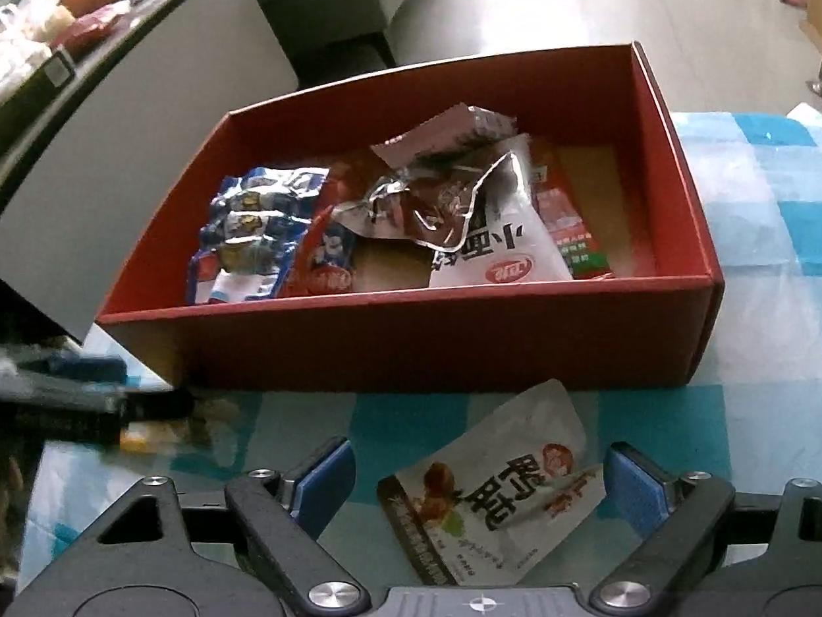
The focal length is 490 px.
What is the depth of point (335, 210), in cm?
27.3
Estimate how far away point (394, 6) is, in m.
0.792
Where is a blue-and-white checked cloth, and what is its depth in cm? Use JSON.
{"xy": [821, 379], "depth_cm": 18.3}
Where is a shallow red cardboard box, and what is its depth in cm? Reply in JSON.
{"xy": [642, 328], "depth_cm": 16.3}
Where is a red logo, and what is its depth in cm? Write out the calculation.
Position in the image: (510, 269)
Endpoints: (487, 278), (531, 262)
Apparent size = sqrt((531 - 487)**2 + (278 - 262)**2) = 47 px
Actual size ~ 2.0 cm
Depth = focal length * actual size / apparent size = 490 * 2.0 / 47 = 20.9 cm
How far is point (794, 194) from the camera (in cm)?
23.7
